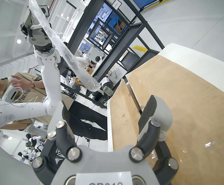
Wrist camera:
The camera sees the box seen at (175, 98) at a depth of 5.7 inches.
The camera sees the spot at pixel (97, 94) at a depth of 61.5 inches.
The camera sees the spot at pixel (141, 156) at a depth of 2.2 inches.
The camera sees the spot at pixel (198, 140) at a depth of 3.9 inches.
